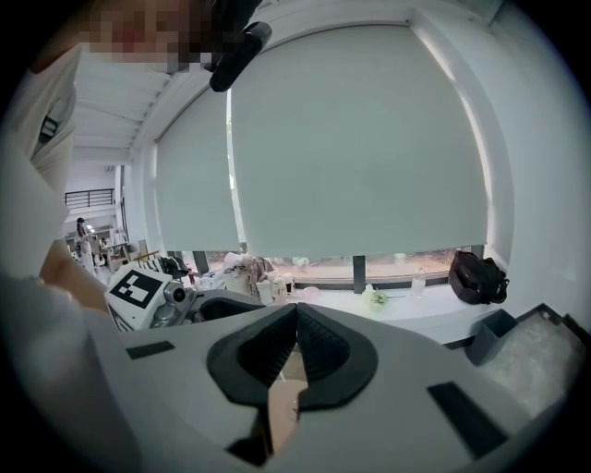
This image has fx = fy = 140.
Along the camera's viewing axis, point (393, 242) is 71.5 cm out.
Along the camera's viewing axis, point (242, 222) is 104.9 cm out.
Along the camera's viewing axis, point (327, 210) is 81.7 cm out.
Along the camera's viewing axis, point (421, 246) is 65.9 cm out.
